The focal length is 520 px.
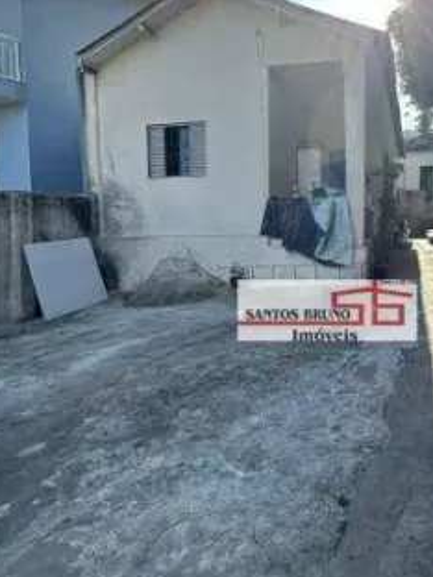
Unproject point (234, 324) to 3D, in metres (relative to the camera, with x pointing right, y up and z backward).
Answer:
(0.31, -0.50, -7.46)

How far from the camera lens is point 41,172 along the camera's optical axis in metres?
12.6

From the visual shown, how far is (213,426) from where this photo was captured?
3995 millimetres

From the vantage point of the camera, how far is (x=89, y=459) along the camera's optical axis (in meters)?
3.61

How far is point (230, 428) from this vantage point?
12.9 feet

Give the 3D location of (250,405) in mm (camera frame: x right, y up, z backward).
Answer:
(317, -969, -4345)

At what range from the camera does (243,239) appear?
949 cm

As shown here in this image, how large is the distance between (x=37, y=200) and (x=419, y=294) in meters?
6.62

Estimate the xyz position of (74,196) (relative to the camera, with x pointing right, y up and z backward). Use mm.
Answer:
(-2479, 1690, -9953)

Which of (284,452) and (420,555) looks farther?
(284,452)

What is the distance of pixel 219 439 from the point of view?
12.4 ft

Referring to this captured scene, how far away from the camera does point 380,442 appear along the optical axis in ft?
11.4

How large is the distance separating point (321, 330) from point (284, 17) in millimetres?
5594

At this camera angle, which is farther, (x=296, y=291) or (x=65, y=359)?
(x=296, y=291)

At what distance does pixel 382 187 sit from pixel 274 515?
40.2ft

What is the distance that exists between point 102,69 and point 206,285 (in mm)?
4668

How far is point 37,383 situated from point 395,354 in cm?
366

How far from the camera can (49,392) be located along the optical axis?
506cm

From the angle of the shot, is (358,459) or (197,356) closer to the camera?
(358,459)

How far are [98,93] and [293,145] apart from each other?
155 inches

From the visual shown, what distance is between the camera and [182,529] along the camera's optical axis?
271 cm

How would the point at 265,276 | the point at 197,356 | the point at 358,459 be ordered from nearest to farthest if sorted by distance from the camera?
the point at 358,459 < the point at 197,356 < the point at 265,276

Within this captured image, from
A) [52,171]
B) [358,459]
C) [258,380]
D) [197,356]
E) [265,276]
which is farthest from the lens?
[52,171]
